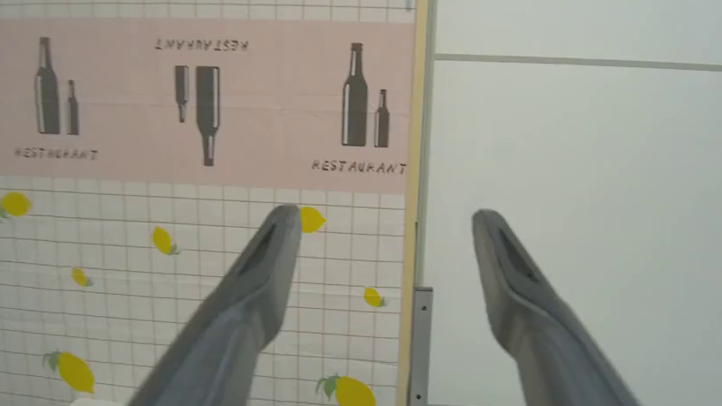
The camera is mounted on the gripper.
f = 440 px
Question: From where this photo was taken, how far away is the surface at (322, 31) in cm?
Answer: 76.6 centimetres

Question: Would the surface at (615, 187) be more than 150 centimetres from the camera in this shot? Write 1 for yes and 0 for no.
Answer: 0

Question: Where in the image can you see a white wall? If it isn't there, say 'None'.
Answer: (688, 216)

